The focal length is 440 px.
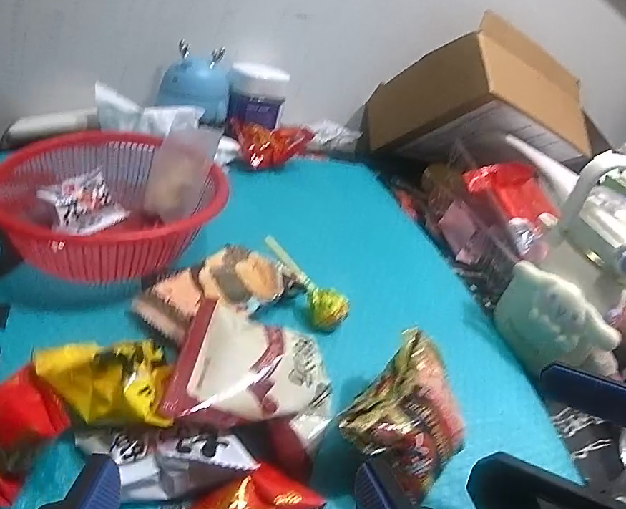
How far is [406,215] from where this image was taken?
1.557 feet

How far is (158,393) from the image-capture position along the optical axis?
0.162m

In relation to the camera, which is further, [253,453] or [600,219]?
[600,219]

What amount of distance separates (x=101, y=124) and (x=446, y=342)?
409 mm

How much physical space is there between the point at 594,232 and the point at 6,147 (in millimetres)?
583

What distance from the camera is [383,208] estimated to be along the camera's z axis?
476 mm

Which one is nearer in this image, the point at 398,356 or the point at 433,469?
the point at 433,469

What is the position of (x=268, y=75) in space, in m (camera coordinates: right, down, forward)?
(-0.045, -0.220, 0.504)

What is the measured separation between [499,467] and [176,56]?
552 mm

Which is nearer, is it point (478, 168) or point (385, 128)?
point (478, 168)

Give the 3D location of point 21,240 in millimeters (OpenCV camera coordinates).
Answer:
(-171, -16, 221)

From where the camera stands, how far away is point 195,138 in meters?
0.314

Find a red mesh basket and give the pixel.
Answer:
(64, 255)

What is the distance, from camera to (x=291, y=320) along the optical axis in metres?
0.297

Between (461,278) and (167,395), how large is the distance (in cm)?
34.9

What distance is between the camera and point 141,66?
492 mm

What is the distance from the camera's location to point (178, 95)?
0.467 m

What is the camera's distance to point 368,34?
57.0 cm
